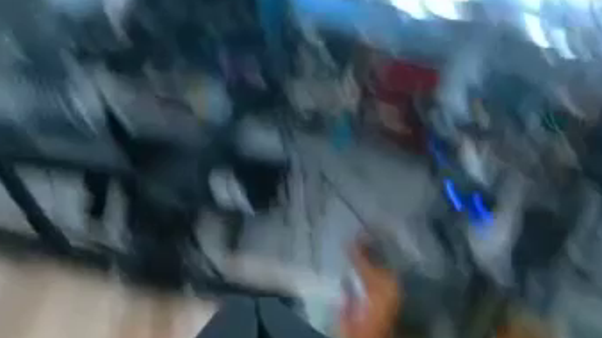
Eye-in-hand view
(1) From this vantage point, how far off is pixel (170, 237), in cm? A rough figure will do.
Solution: 80 cm
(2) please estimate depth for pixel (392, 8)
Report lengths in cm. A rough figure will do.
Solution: 364 cm
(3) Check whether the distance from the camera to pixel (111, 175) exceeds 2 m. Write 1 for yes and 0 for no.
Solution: 0
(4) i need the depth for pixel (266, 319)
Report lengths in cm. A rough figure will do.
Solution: 9 cm
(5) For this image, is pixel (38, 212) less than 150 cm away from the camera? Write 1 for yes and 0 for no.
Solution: 1
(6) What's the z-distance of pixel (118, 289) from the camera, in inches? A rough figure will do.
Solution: 28 in
